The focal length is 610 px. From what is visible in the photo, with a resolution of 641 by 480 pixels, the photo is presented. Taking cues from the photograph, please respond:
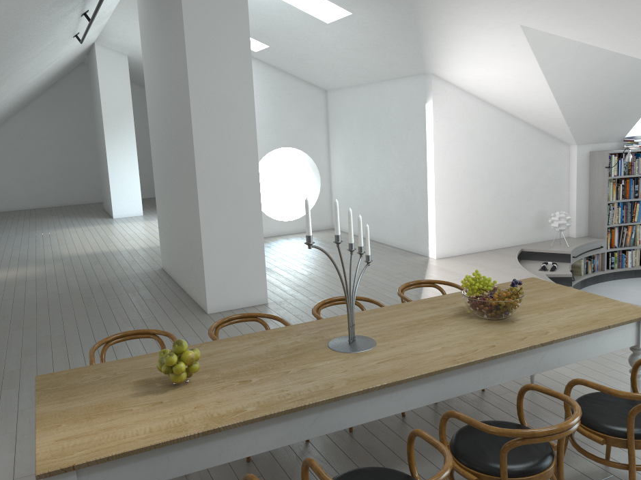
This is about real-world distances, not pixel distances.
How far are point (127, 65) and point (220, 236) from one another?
9.37 meters

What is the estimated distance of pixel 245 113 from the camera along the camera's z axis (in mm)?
6519

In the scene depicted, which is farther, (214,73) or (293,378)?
(214,73)

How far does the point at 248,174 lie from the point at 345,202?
4.63m

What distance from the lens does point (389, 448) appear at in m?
3.77

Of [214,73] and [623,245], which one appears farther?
[623,245]

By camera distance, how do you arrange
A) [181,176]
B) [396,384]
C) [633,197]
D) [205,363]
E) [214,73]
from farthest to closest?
1. [633,197]
2. [181,176]
3. [214,73]
4. [205,363]
5. [396,384]

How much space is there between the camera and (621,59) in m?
7.14

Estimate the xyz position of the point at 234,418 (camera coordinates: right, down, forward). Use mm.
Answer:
(-359, 744, 2554)

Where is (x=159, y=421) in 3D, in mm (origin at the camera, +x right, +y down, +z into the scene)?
(-675, 758, 2567)

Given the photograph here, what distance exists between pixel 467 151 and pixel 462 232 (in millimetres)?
1181

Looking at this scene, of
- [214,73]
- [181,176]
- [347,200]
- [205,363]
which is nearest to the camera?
[205,363]

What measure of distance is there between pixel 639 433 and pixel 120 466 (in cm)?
234

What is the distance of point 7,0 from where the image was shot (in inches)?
171

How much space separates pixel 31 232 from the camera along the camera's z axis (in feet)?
43.3

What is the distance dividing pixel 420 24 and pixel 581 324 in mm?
4357

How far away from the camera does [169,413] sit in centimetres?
263

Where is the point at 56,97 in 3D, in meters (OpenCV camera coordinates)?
(-7.63, -4.11, 17.41)

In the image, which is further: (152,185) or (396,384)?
(152,185)

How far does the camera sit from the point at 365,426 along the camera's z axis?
405 cm

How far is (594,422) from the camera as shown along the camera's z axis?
2988mm

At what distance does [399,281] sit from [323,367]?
4.69 meters

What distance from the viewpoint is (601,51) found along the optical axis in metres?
6.82
